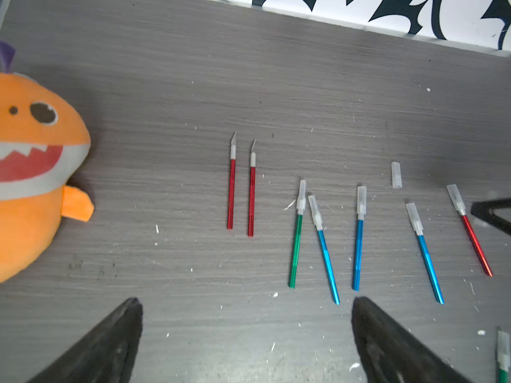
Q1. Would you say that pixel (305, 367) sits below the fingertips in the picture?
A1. Yes.

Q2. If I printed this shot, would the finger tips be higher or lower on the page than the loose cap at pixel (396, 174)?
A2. The finger tips are lower in the shot.

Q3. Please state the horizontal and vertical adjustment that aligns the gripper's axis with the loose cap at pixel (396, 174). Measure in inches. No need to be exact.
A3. Move the gripper 10 in right and 2 in down.

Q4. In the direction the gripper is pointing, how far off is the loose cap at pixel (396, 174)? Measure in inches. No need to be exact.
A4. The loose cap at pixel (396, 174): 10 in.

